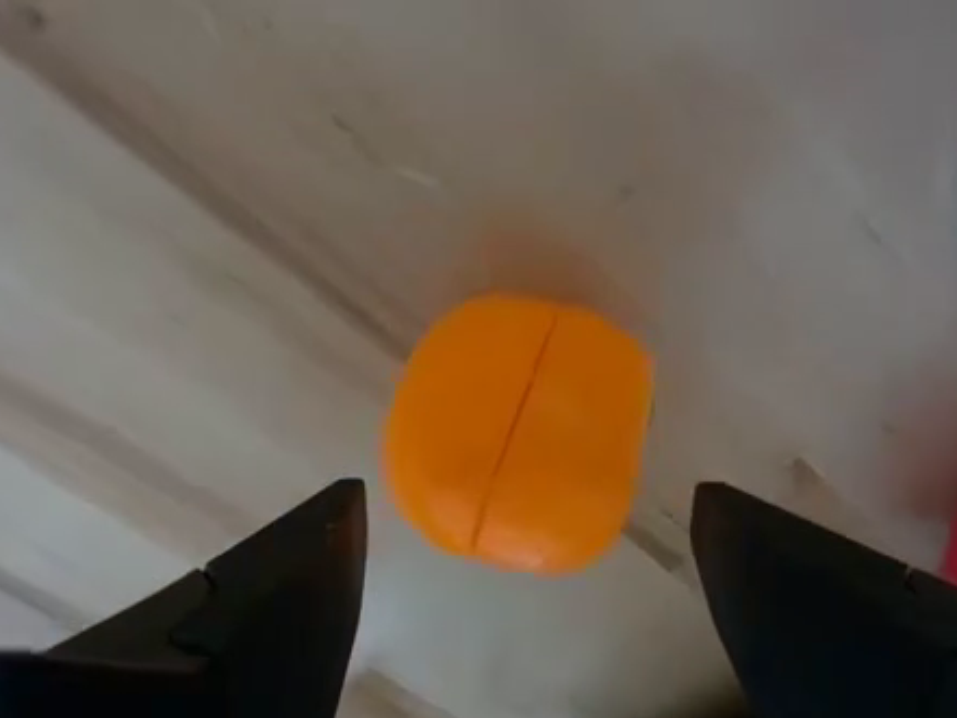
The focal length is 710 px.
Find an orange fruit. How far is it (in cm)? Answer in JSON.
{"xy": [524, 389], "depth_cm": 11.9}
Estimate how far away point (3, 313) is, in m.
0.163
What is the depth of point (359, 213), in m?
0.145
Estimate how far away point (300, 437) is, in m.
0.176
